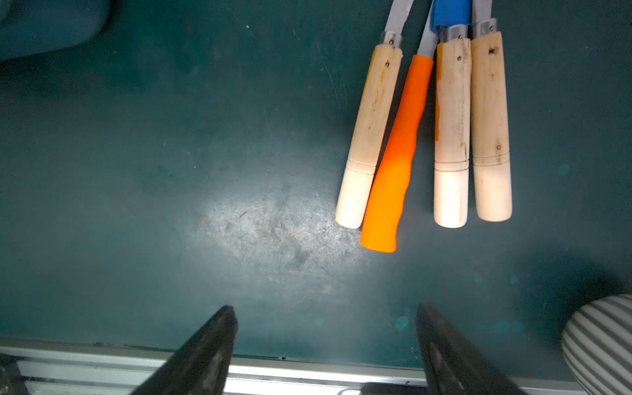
required lateral move for the grey-bladed sickle near [429, 37]: Right
lateral correction for the orange-handled sickle near [385, 207]: Right
wrist image vertical delta from the gripper axis to the grey-bladed sickle near [429, 37]: Up: 11.2 centimeters
